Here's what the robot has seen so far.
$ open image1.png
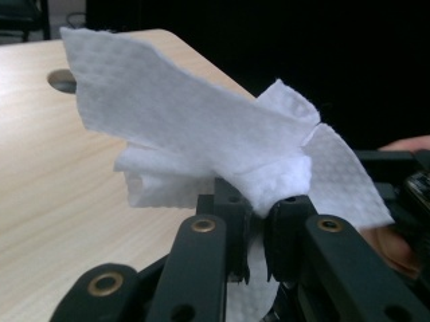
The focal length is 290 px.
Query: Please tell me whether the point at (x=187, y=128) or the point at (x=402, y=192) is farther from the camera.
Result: The point at (x=402, y=192)
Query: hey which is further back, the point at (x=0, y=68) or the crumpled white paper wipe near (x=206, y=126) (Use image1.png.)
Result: The point at (x=0, y=68)
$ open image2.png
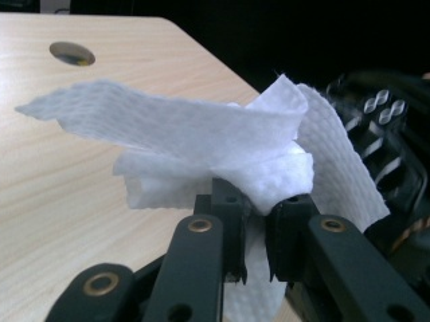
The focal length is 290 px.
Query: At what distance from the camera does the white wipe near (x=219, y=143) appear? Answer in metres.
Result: Roughly 0.092m
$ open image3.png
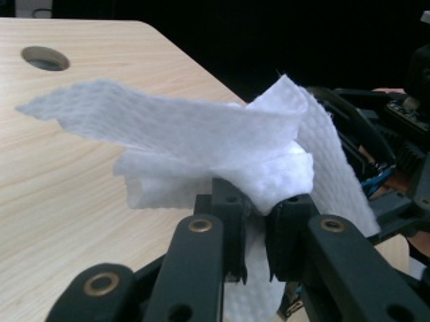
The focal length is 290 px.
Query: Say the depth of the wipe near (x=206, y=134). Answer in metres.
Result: Roughly 0.092m
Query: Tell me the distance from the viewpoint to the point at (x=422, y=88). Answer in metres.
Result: Roughly 0.165m
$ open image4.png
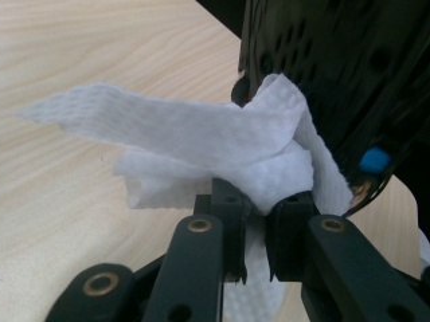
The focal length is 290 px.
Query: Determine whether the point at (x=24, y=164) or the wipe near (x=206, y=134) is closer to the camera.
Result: The wipe near (x=206, y=134)
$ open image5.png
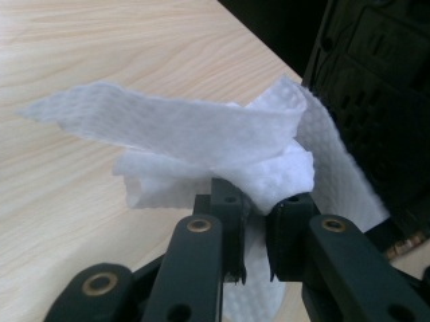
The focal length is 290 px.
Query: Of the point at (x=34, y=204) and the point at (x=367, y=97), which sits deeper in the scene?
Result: The point at (x=34, y=204)
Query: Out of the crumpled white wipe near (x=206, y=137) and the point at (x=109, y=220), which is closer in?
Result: The crumpled white wipe near (x=206, y=137)
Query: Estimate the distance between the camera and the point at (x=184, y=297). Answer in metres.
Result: Roughly 0.049m
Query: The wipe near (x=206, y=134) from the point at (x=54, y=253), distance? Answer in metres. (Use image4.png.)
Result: Roughly 0.110m
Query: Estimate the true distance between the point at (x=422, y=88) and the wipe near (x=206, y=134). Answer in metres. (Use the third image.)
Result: Roughly 0.147m
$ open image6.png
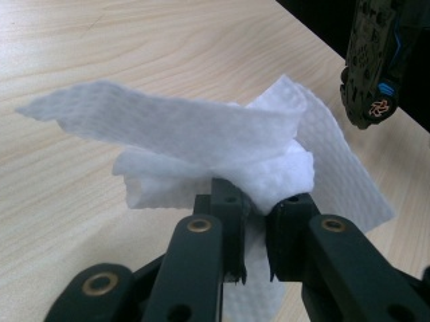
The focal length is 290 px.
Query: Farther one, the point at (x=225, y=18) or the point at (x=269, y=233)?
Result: The point at (x=225, y=18)
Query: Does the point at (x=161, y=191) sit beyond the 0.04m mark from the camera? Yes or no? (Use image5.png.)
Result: Yes
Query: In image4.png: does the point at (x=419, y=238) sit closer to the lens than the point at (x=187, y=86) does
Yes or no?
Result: No
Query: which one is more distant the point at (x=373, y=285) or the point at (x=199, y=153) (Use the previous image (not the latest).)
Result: The point at (x=199, y=153)
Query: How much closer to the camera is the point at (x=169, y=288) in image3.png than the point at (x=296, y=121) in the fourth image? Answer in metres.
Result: 0.034m
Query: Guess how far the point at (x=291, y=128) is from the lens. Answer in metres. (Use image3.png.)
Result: Roughly 0.089m
